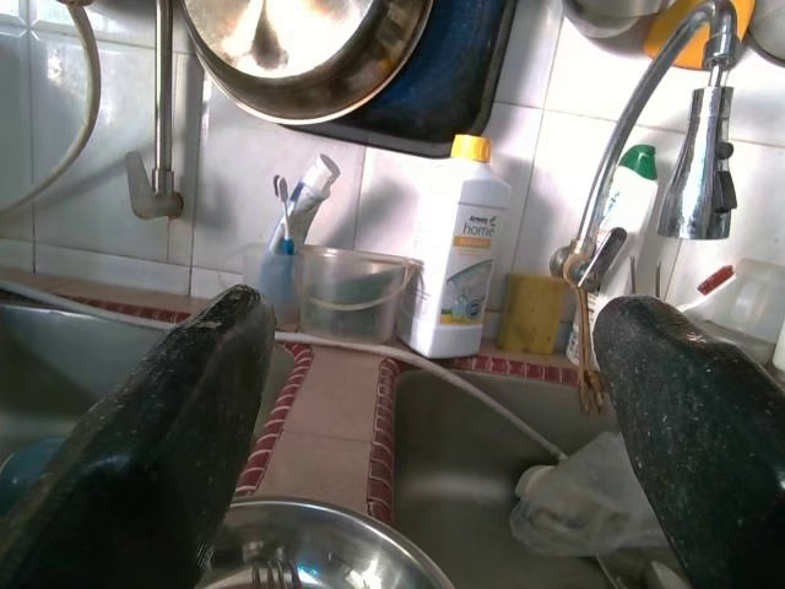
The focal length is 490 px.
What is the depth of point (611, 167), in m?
0.520
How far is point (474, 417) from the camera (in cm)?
52.0
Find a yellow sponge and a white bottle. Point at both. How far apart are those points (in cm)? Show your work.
Yellow sponge: pixel (666, 21), depth ≈ 50.0 cm
White bottle: pixel (464, 203), depth ≈ 46.9 cm
Gap across the image ≈ 28.6 cm
Depth gap = 50.0 − 46.9 = 3.1 cm
Distance = √(gap across the image² + depth gap²) = √(28.6² + 3.1²) = 28.8 cm
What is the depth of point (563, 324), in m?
0.576
